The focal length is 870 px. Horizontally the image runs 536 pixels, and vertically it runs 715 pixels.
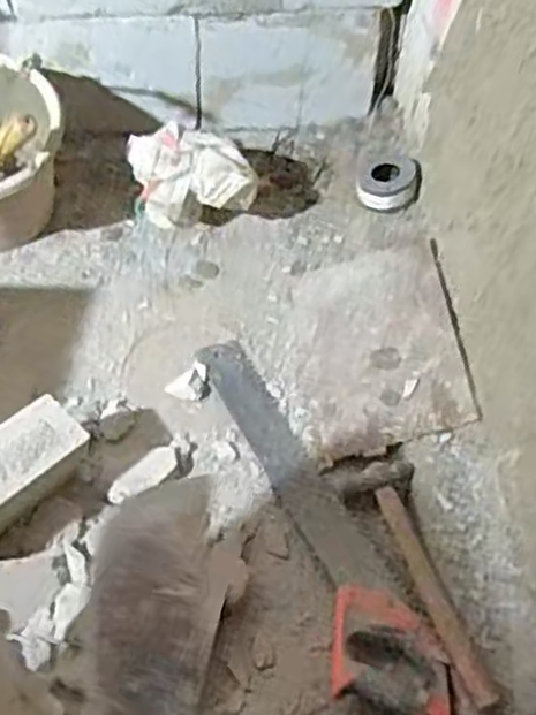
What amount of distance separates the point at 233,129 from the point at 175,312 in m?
0.378

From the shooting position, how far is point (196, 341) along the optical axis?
1191mm

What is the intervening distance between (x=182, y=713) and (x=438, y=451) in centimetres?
70.1

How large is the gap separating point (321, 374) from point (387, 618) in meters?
0.352

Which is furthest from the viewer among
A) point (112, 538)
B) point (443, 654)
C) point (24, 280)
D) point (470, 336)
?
point (24, 280)

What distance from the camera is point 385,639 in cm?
88.5

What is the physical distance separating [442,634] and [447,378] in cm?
31.5

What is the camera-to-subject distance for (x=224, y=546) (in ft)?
3.167

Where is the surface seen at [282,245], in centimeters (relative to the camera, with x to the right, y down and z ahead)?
(2.1, -16.8, 131.3)

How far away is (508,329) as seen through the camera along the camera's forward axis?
0.960 meters

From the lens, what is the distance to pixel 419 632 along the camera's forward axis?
2.906 feet

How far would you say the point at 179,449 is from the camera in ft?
3.413

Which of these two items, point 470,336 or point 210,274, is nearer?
point 470,336

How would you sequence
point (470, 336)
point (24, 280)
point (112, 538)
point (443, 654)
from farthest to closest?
point (24, 280) > point (470, 336) > point (443, 654) > point (112, 538)

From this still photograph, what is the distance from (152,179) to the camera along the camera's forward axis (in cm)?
123.4

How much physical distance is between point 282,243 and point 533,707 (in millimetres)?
736

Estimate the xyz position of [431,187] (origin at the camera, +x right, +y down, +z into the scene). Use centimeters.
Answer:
(22.2, -23.4, 122.6)

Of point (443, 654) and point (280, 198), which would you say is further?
point (280, 198)

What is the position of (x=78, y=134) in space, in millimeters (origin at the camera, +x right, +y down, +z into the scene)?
(-306, -361, 1380)

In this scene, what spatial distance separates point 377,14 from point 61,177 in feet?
1.757

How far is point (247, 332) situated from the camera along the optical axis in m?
1.209

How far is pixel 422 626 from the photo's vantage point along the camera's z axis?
2.912 ft
